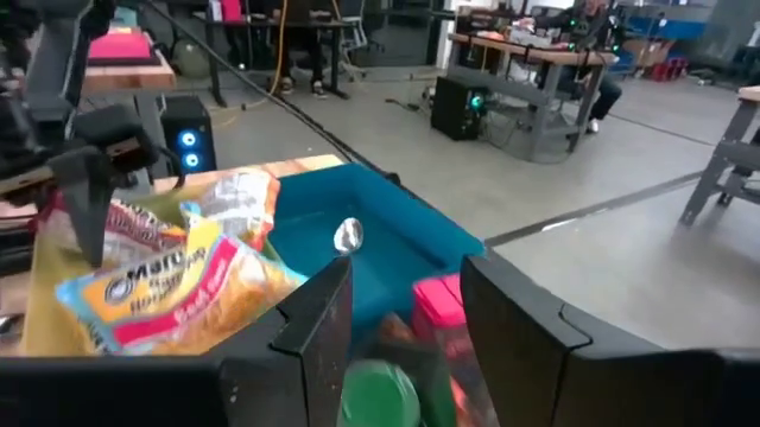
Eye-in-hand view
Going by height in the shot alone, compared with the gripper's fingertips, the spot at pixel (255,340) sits lower.
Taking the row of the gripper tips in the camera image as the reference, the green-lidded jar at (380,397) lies below it.
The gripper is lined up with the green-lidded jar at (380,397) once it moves 0 in left and 4 in down.
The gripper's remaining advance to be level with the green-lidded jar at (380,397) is 2 in.
